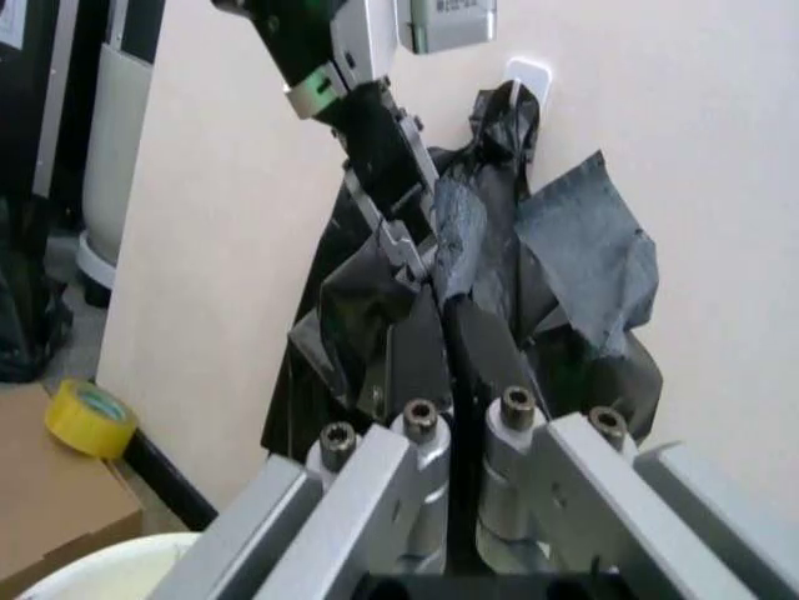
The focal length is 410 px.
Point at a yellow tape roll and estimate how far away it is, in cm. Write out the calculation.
Location: (91, 418)
Edges: (74, 449), (106, 391)
Size in pixels = sqrt((106 - 74)**2 + (449 - 391)**2) = 66 px
Physical size ~ 10.6 cm
Depth = focal length * physical size / size in pixels = 410 * 10.6 / 66 = 65.8 cm
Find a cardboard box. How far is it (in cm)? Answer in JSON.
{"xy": [56, 508], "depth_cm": 53.0}
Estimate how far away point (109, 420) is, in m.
0.637
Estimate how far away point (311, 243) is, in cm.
56.3
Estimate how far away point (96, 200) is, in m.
0.998
